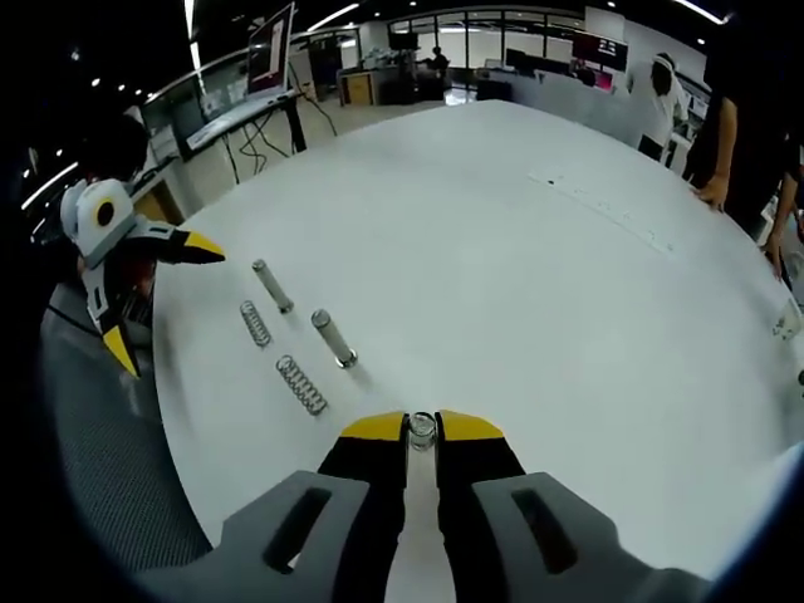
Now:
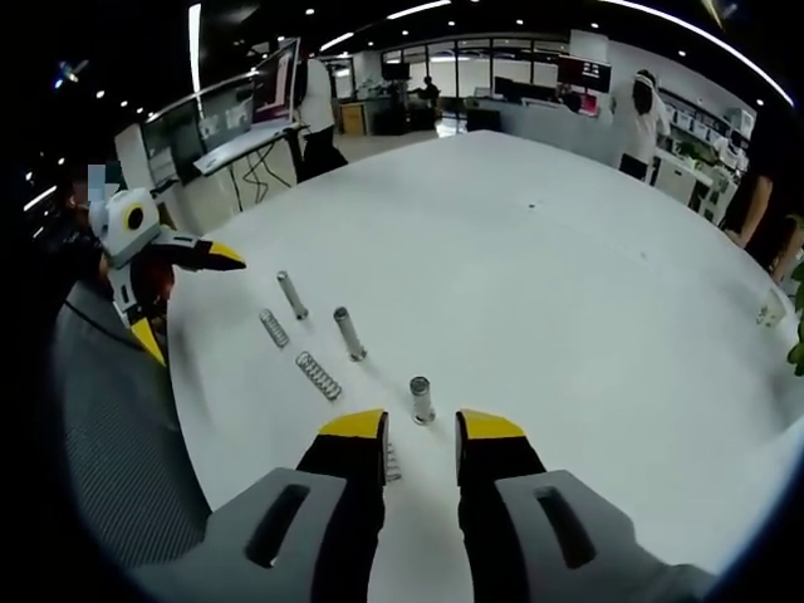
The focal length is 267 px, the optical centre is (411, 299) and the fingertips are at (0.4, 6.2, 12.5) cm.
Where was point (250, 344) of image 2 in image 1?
[231, 341]
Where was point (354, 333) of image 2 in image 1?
[340, 338]
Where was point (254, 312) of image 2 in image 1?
[235, 303]
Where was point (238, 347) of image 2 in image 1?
[219, 343]
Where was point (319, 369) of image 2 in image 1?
[302, 377]
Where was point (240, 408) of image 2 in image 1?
[220, 416]
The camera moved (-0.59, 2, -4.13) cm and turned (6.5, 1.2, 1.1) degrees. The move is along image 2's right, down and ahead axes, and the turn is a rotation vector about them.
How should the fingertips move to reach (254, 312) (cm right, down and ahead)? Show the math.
Same point in image 1: (235, 303)
Lens distortion: too large to triangulate
Depth by eye ≈ 28.0 cm
Right of the camera ≈ -18.8 cm
Down from the camera ≈ 1.6 cm
From the fingertips = (right, down, depth) - fingertips = (-18.8, 1.6, 28.0) - (0.4, 6.2, 12.5) = (-19.2, -4.6, 15.5) cm
Is that point where the fingertips would close? no
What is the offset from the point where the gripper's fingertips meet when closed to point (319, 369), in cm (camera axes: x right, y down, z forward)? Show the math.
Same point in image 1: (302, 377)
Lens distortion: small
Without the rotation = (302, 377) rotated by (-6.5, -1.2, -1.1) degrees = (293, 414)
Disparity in y = 414 - 369 = 45 px
Pixels from centre = 414 - 299 = 115 px
Depth = (focal length * move down - pixels from centre * move ahead) / disparity = (267 * 2 - 115 * (-4.13)) / 45 = (534 - (-474.95)) / 45 = 1008.95 / 45 = 22.4 cm
Right of the camera ≈ -8.3 cm
Down from the camera ≈ 6.4 cm
From the fingertips = (right, down, depth) - fingertips = (-8.3, 6.4, 22.4) - (0.4, 6.2, 12.5) = (-8.7, 0.2, 9.9) cm
Is that point where the fingertips would close? no
